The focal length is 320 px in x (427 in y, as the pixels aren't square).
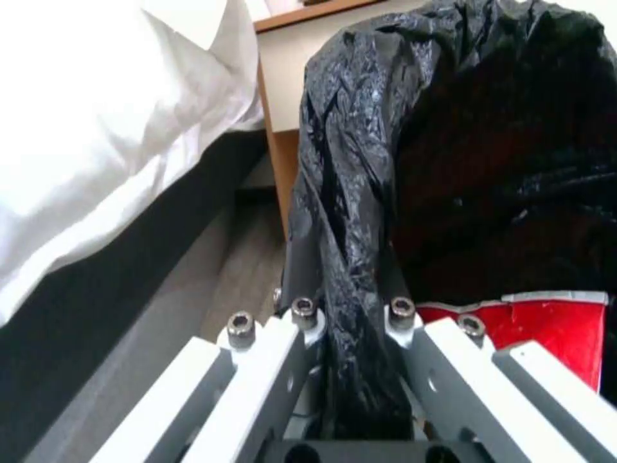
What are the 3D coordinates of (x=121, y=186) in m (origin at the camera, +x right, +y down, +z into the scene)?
(-0.209, -0.039, 0.344)

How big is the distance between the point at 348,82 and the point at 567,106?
129mm

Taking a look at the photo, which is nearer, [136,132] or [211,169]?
[136,132]

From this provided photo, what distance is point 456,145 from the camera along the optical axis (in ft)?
0.567

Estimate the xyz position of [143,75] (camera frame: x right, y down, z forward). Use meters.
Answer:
(-0.193, -0.137, 0.360)

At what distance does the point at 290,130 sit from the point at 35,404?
19.54 inches

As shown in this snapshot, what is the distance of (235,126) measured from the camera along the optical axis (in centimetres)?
62.6

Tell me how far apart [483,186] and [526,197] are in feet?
0.092

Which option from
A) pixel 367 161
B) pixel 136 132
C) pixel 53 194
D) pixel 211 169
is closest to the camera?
pixel 367 161

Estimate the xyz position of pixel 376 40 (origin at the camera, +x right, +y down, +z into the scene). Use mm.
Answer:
(26, -56, 121)

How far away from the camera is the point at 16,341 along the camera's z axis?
288mm

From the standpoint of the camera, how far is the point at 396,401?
0.295 ft

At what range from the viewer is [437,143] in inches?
6.63

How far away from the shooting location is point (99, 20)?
1.069ft

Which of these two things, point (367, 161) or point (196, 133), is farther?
point (196, 133)

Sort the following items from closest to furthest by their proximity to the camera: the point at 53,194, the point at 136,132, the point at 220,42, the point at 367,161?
1. the point at 367,161
2. the point at 53,194
3. the point at 136,132
4. the point at 220,42

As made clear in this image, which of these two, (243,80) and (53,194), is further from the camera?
(243,80)

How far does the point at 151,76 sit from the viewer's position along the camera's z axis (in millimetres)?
370

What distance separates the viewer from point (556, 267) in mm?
203

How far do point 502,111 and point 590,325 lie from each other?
0.120 m

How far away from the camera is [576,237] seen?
0.193 meters

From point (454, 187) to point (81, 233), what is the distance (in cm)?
32.8

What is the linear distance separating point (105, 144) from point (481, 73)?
1.104 ft
